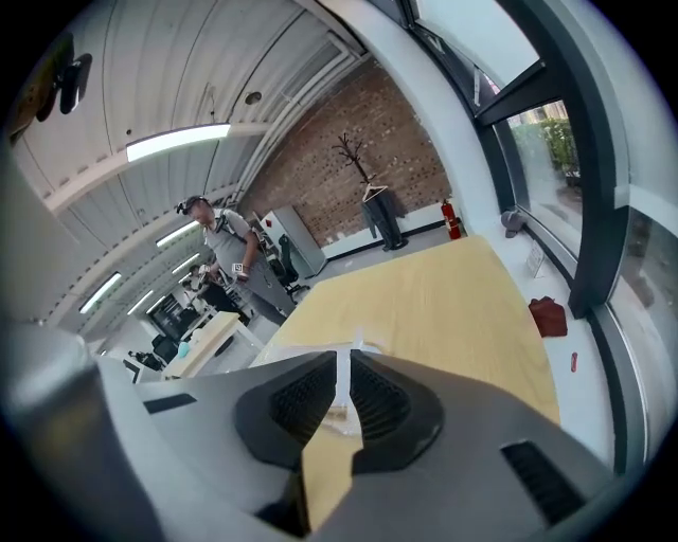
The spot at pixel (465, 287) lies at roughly 25 centimeters from the camera.
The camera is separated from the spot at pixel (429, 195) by 197 centimeters.
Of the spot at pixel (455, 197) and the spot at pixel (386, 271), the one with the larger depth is the spot at pixel (455, 197).
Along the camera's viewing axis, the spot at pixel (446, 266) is 32 centimeters out.
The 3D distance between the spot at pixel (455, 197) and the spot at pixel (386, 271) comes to 218 centimeters.
